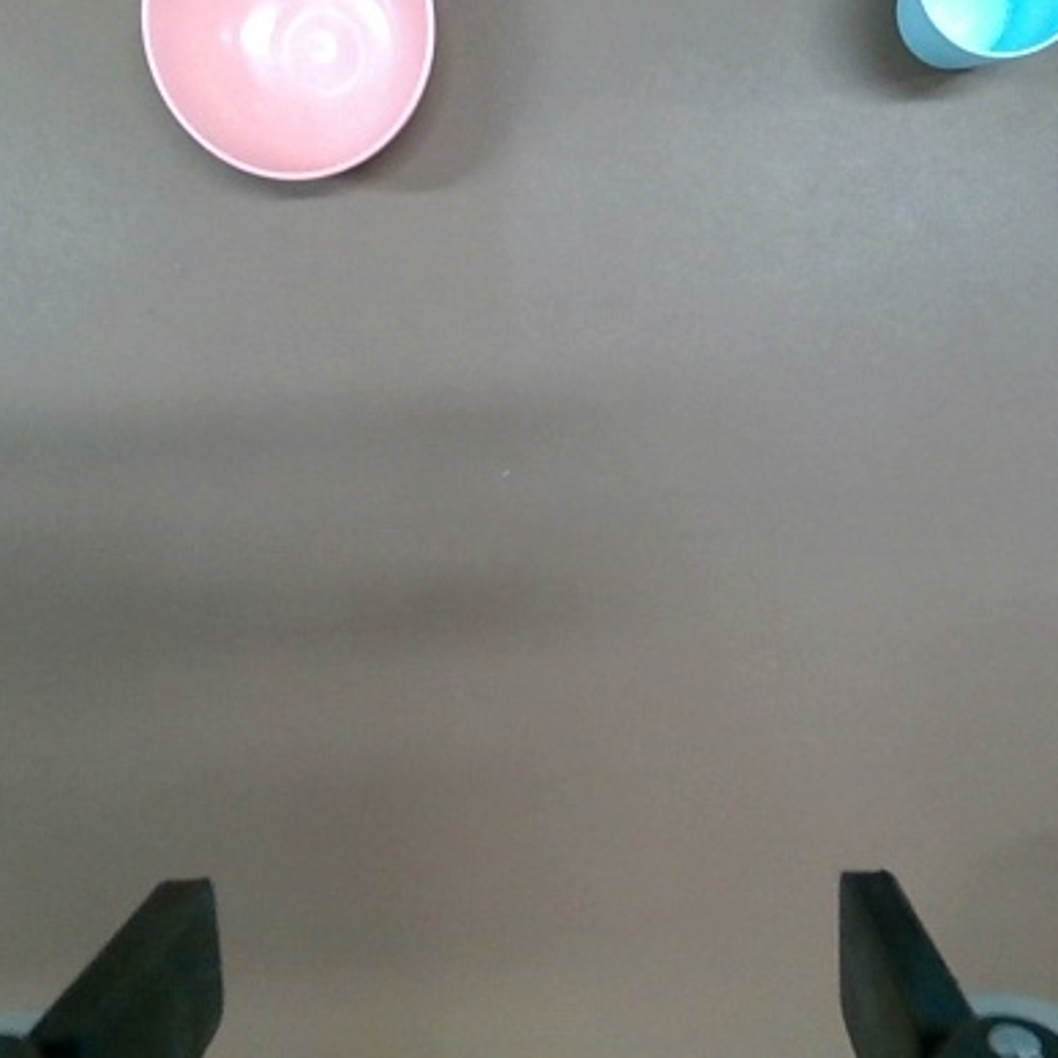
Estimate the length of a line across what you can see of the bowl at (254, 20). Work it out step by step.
True size ≈ 13.2 cm
Edge pixels: (143, 20), (432, 20)
Apparent size = 432 − 143 = 289 px
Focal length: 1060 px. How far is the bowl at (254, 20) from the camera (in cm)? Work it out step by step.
Distance = focal length × true size ÷ apparent size = 1060 × 13.2 ÷ 289 = 48.4 cm
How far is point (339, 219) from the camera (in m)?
0.540
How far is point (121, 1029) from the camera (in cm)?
11.8
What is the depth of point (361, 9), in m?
0.508
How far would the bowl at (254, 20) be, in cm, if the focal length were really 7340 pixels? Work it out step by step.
Distance = focal length × true size ÷ apparent size = 7340 × 13.2 ÷ 289 = 335.3 cm
